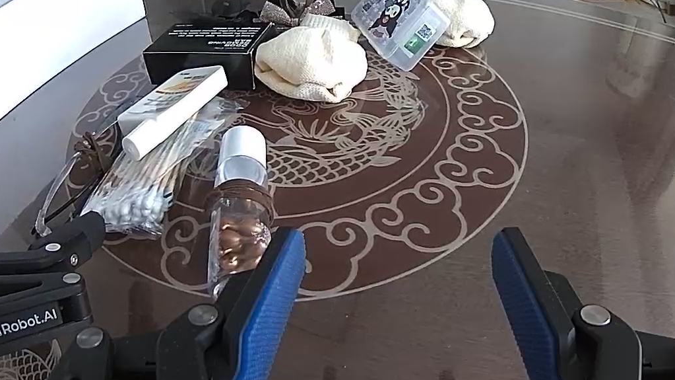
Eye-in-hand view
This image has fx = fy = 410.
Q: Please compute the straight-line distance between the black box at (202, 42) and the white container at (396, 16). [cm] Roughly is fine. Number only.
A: 16
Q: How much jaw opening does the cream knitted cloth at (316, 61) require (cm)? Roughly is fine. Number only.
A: 8
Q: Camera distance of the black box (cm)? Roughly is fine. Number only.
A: 29
